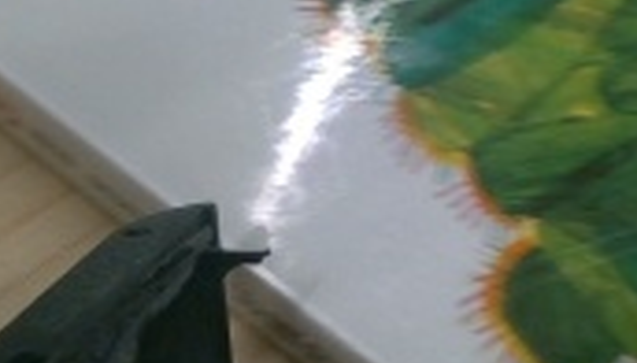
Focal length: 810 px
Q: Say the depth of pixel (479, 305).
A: 108 millimeters.
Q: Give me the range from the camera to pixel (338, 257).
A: 111 millimeters.
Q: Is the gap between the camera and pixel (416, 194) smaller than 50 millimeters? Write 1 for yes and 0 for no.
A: 0
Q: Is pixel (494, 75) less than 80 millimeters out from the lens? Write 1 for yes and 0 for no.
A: 0
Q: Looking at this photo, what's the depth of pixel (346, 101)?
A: 118 millimeters.
